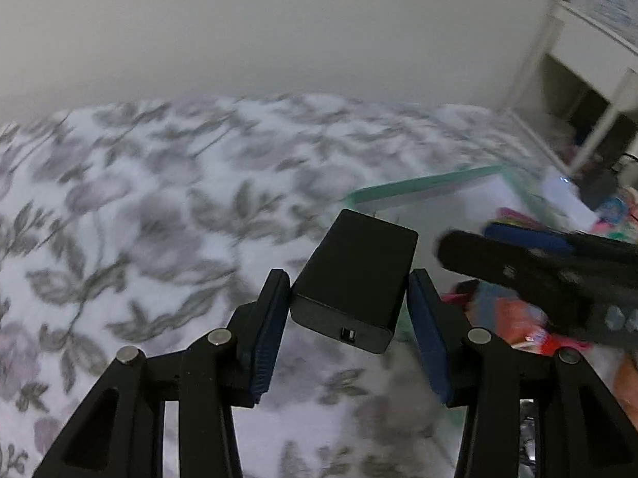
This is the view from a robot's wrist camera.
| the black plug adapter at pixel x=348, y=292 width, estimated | 3.8 centimetres |
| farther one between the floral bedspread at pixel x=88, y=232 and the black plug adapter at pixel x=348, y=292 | the floral bedspread |
